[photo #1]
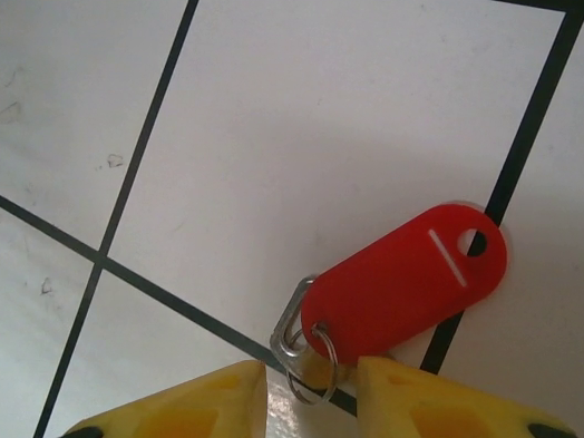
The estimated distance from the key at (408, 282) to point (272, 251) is 3.6 centimeters.
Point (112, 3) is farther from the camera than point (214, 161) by 2.1 centimeters.
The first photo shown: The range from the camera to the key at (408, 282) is 9.6 centimeters.
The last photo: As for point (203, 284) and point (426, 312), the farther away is point (203, 284).
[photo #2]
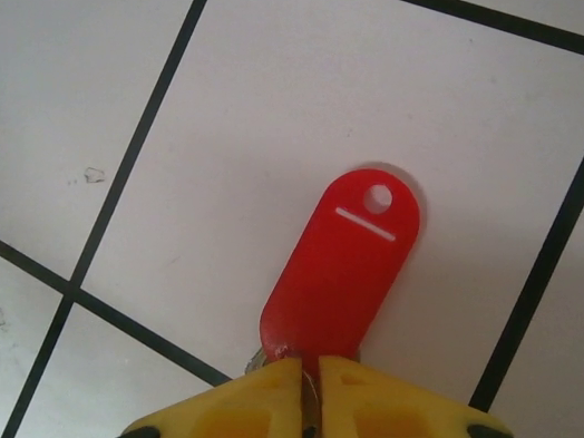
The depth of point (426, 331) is 9.2 centimeters.
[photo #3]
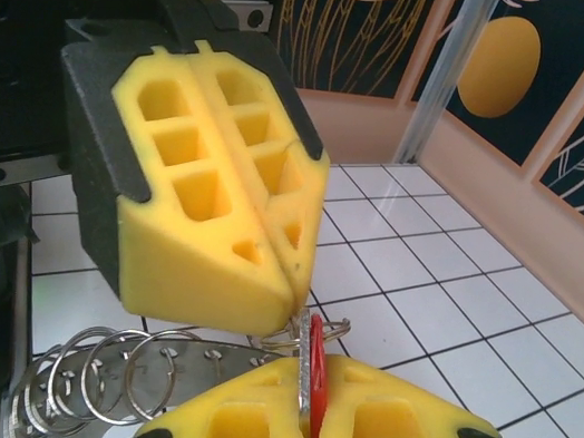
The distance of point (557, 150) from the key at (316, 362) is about 76.6 centimeters.
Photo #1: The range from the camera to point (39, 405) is 14.2 centimeters.
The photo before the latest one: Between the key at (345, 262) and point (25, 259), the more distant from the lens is point (25, 259).
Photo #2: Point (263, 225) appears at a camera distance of 10.4 centimeters.
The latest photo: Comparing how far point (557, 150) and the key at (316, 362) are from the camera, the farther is point (557, 150).
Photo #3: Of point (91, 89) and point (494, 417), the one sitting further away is point (494, 417).
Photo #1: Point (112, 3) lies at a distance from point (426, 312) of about 13.6 centimeters.
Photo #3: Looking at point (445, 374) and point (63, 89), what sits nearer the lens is point (63, 89).
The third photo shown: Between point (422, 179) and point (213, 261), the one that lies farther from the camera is point (422, 179).
